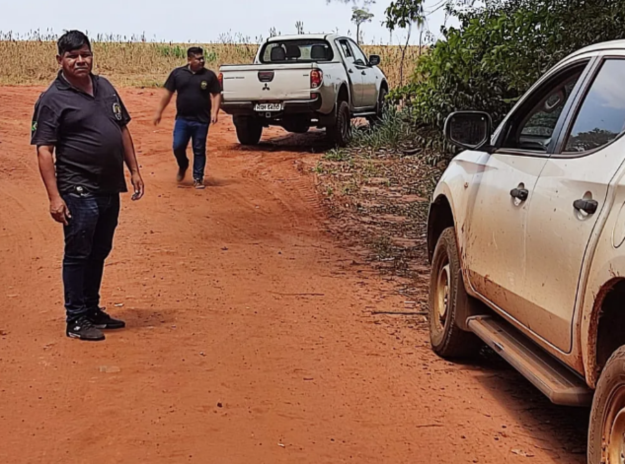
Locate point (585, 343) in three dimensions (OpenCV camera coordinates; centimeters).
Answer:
(109, 45, 369)

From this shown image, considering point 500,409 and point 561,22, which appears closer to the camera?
point 500,409

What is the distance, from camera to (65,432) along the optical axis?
14.8ft

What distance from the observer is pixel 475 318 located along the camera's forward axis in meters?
5.26

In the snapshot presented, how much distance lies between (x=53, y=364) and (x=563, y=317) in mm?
3135

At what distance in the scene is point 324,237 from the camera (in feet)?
32.4

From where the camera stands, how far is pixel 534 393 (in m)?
5.32

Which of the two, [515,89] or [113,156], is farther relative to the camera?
[515,89]

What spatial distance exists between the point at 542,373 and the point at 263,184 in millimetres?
9196

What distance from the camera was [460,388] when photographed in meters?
5.32

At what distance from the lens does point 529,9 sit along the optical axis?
26.3 feet

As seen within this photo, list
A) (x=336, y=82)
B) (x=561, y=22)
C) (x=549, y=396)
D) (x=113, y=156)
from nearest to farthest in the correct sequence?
(x=549, y=396)
(x=113, y=156)
(x=561, y=22)
(x=336, y=82)

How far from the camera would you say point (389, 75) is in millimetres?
24922

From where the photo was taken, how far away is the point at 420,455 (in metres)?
4.31

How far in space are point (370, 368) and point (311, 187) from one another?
748 cm

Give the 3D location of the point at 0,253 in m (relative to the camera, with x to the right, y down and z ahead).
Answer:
(-2.94, 0.21, 8.74)

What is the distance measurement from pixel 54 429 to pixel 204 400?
809 mm

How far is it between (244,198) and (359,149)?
465 centimetres

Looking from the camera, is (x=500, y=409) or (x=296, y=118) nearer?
(x=500, y=409)

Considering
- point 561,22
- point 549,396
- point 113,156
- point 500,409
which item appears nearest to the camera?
point 549,396

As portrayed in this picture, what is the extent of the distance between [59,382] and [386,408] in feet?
6.09

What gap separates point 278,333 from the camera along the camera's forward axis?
6.31m

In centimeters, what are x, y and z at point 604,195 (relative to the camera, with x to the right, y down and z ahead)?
(115, -15, 363)
